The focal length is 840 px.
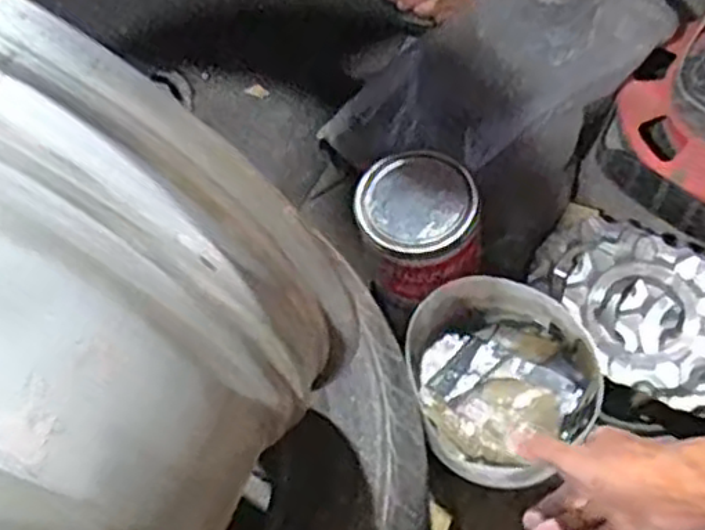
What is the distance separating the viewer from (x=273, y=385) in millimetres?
418

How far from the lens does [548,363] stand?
0.711 m

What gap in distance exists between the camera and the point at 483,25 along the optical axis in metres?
0.833

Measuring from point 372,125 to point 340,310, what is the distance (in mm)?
448

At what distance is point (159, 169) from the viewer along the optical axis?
343mm

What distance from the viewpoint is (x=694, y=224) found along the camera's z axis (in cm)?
80.5

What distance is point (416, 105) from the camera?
2.756 feet

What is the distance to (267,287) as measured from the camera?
390 millimetres

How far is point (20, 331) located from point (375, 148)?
574 mm

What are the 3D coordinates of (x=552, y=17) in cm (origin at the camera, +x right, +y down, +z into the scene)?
(19.0, -23.5, 79.7)

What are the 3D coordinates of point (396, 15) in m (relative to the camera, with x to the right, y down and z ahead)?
(0.049, -0.277, 0.939)

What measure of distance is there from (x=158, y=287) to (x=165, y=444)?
0.070 metres

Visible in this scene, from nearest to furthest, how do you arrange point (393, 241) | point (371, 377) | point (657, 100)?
1. point (371, 377)
2. point (393, 241)
3. point (657, 100)

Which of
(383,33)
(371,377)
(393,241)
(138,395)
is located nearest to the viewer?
(138,395)

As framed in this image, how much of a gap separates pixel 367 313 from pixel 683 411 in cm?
28.3

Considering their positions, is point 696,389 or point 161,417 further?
point 696,389

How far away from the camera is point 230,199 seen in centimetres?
36.5

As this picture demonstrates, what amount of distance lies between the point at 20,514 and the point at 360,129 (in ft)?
1.981

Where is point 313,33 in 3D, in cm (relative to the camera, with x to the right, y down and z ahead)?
(-4.4, -26.1, 95.9)

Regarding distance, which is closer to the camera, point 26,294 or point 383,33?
point 26,294

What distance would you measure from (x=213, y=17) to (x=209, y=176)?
25.81 inches

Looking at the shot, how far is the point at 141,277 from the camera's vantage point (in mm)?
342

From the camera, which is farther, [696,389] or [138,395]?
[696,389]
